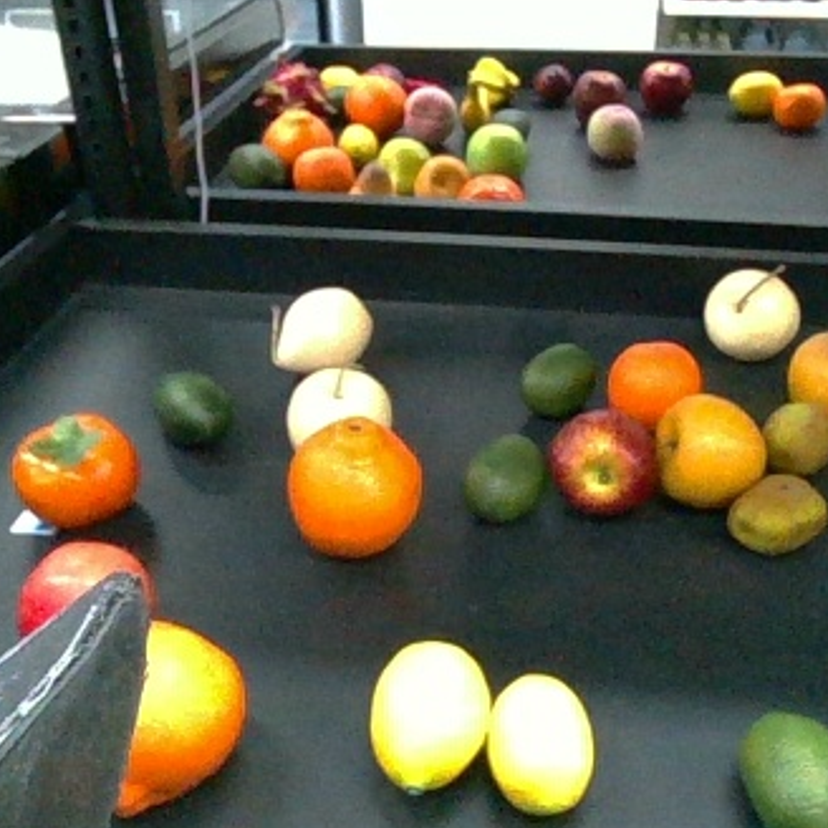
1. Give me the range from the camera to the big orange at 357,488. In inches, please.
27.4 in
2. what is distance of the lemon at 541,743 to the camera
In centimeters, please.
54.4 cm
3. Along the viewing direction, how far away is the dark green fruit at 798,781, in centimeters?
51.4 cm
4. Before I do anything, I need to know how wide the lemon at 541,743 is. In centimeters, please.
6.0 cm
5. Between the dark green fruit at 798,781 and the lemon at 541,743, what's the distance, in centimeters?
13.4 cm
